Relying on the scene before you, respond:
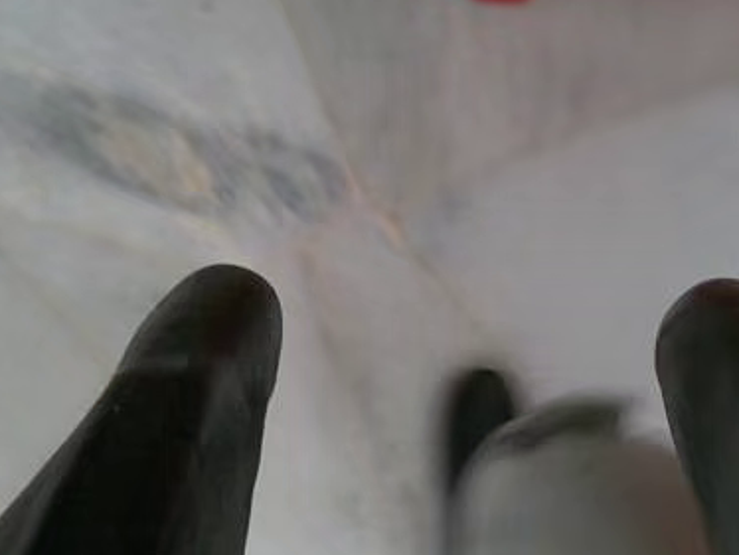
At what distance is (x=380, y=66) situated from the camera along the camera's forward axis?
2.186 ft

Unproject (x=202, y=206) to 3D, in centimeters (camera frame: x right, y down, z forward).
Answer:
(-13.8, -5.9, 68.0)

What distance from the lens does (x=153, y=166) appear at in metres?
0.680

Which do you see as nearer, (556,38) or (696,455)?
(696,455)

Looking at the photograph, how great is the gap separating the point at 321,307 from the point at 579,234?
222mm

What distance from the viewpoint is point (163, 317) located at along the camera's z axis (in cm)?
9.1

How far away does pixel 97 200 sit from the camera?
0.683 metres

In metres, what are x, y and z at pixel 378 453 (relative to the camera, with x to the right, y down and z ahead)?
(0.008, 0.146, 0.660)

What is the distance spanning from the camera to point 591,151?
651 millimetres

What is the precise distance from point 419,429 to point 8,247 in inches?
15.00

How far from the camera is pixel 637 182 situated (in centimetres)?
64.8

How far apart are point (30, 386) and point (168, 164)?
216mm

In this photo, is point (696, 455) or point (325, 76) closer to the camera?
point (696, 455)

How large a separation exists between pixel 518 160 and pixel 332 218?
0.525 feet

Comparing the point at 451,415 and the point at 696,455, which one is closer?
the point at 696,455

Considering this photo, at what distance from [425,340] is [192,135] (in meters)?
0.259

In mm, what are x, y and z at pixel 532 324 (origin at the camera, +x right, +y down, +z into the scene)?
(135, 40, 652)

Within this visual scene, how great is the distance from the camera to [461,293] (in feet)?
2.155

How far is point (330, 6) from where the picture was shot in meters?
0.672

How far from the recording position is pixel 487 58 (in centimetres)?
65.9

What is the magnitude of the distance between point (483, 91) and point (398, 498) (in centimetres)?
34.4
